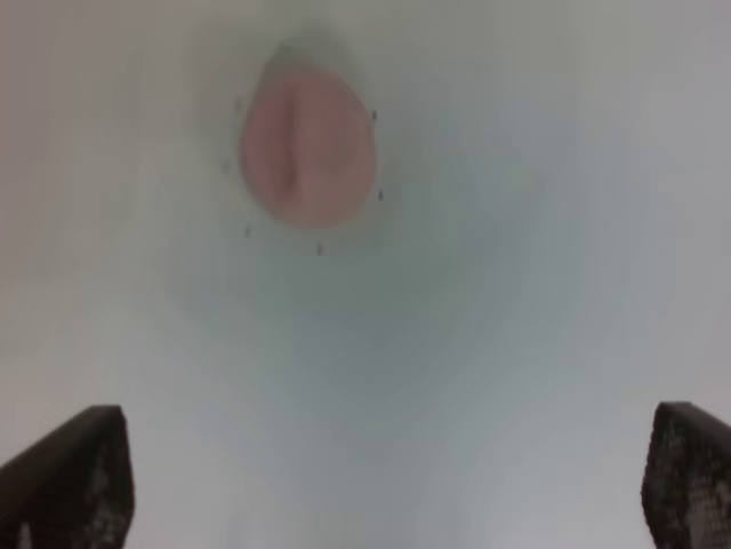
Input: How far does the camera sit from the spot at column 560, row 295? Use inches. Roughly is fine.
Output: 13 in
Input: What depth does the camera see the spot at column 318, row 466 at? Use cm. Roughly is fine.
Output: 34 cm
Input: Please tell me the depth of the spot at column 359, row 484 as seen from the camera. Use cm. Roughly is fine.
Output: 34 cm
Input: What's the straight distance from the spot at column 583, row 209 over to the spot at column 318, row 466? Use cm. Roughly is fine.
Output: 18 cm
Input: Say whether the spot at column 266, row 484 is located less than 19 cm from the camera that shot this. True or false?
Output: false
